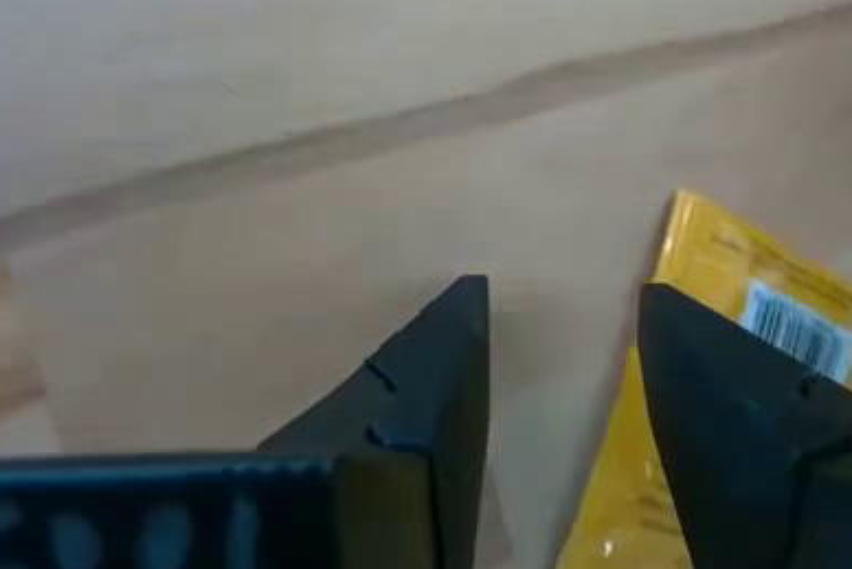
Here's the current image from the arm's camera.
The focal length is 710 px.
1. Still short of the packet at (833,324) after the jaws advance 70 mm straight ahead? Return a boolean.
false
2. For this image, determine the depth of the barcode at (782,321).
around 136 mm
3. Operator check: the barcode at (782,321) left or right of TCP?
right
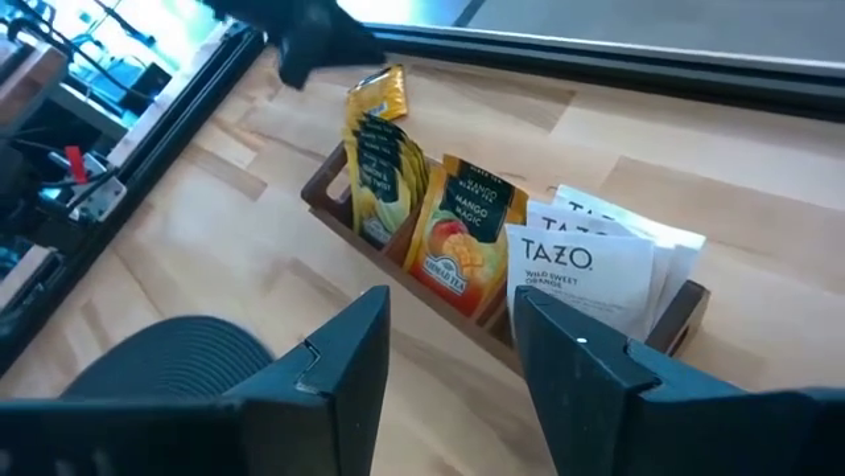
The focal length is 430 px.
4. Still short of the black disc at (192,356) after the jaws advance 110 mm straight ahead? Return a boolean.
true
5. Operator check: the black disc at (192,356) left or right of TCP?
left
